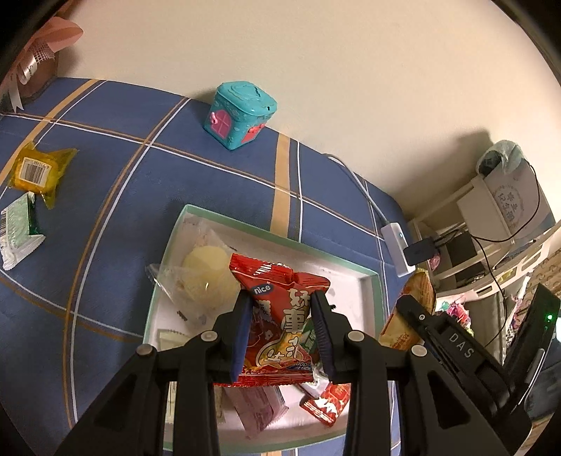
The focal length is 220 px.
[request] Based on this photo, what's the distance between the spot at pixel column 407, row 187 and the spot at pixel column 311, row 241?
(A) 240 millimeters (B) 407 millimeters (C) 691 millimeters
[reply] B
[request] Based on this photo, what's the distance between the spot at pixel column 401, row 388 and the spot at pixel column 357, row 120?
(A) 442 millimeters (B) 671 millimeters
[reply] A
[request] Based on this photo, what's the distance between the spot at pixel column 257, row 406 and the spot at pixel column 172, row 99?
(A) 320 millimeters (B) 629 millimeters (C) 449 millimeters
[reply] C
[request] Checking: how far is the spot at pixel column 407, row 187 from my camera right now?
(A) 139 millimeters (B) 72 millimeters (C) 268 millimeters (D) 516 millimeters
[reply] D
